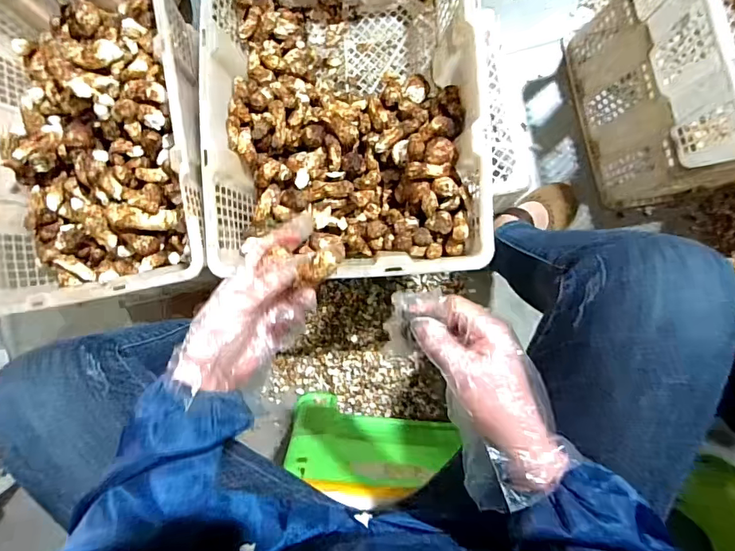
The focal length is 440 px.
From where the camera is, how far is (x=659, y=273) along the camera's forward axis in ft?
1.213

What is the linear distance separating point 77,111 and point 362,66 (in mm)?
448

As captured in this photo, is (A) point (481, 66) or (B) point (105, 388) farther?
(A) point (481, 66)

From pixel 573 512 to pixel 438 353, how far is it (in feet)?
0.420

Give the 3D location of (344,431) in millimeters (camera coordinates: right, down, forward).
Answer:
(-44, 259, 765)

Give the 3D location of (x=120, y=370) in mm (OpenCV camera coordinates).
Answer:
(-268, 101, 459)

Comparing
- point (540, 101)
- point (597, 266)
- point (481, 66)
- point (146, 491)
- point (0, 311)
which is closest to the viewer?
point (146, 491)

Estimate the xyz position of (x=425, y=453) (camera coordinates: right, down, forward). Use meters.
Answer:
(0.078, 0.250, 0.663)

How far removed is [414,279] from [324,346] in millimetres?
218

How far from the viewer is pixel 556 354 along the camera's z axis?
1.346 ft

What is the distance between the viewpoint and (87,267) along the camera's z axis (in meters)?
0.673

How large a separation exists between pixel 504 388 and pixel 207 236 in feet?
1.296

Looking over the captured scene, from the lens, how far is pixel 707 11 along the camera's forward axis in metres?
0.539

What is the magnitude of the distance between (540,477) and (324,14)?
27.33 inches

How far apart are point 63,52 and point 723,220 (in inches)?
44.50

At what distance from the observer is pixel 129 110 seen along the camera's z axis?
1.914ft

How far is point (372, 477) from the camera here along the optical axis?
2.030ft

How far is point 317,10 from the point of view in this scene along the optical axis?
67.5 cm

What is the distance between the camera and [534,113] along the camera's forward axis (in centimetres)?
86.8

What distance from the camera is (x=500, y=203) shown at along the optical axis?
2.629 feet

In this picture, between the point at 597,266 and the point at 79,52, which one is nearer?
the point at 597,266

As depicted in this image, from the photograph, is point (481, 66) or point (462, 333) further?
point (481, 66)

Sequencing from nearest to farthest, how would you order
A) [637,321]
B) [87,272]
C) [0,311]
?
1. [637,321]
2. [0,311]
3. [87,272]
